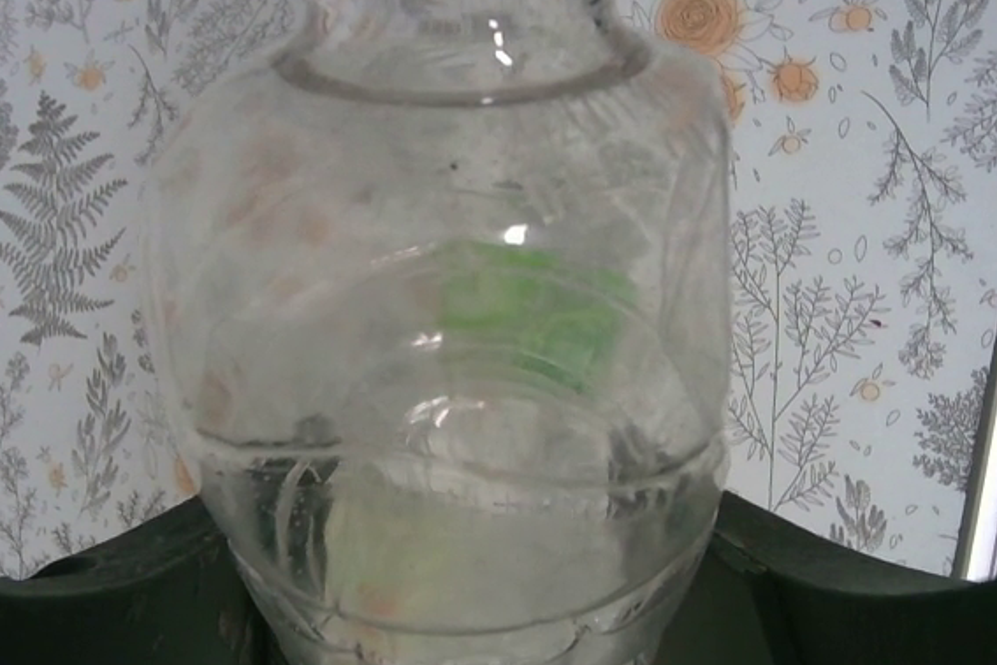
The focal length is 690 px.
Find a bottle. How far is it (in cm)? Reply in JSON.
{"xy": [516, 166], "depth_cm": 32.4}
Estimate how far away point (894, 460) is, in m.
0.302
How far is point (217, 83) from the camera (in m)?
0.395
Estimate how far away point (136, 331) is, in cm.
40.3
